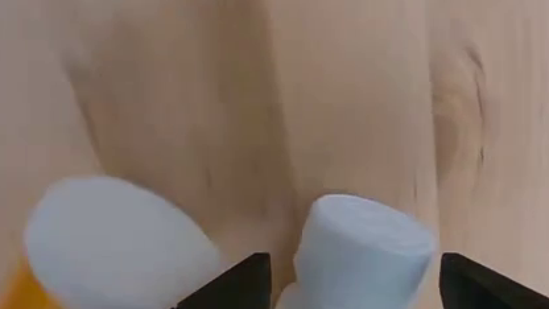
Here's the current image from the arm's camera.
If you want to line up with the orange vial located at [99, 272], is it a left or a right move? left
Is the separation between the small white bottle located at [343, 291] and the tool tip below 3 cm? Yes
